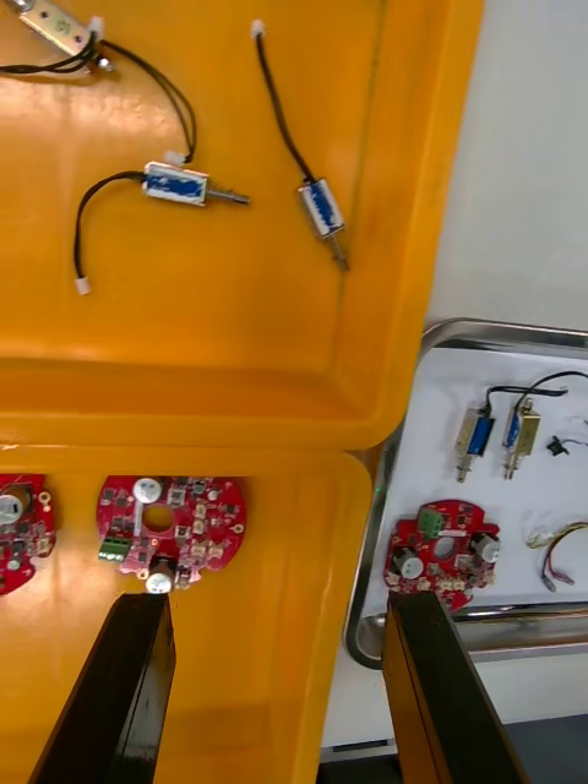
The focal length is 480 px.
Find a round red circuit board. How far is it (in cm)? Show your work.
Position in the image: (189, 527)
Opposite edges: (99, 532), (244, 532)
Apparent size = 244 - 99 = 145 px
True size: about 8.8 cm
Distance = focal length * true size / apparent size = 480 * 8.8 / 145 = 29.1 cm
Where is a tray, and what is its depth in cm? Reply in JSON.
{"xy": [520, 614], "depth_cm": 39.0}
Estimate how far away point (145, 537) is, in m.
0.296
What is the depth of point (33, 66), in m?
0.217
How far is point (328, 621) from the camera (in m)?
0.273
